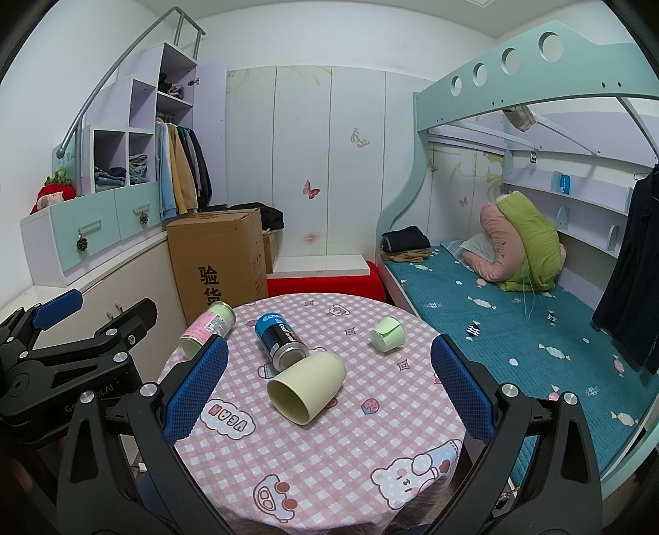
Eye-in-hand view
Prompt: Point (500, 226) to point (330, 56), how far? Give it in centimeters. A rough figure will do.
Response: The straight-line distance between point (500, 226) and point (330, 56) is 168 cm.

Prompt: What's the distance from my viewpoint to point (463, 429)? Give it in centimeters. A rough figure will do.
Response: The distance between the lens and point (463, 429) is 27 cm.

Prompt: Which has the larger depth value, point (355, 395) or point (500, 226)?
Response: In this photo, of point (355, 395) and point (500, 226), the more distant one is point (500, 226).

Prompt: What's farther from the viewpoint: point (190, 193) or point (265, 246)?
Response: Of the pair point (190, 193) and point (265, 246), the one farther out is point (265, 246).

